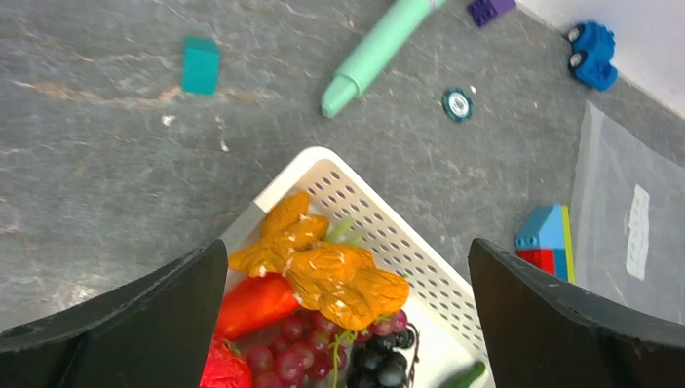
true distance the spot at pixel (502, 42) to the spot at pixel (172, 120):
39.4 cm
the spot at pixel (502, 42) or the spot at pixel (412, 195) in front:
The spot at pixel (412, 195)
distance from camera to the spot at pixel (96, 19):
32.7 cm
